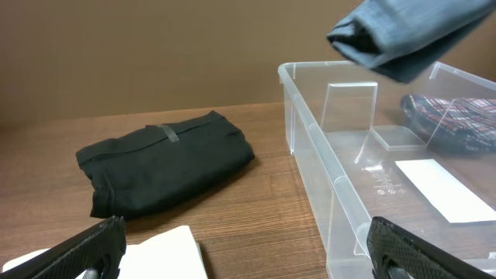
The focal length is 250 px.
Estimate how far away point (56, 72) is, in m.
0.53
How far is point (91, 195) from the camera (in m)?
0.36
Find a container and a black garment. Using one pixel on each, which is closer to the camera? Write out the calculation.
Container: pixel (364, 124), depth: about 49.2 cm
Black garment: pixel (149, 170), depth: about 34.3 cm
Compare the depths: 34.3 < 49.2
Closer to the camera: black garment
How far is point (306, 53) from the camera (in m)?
0.58
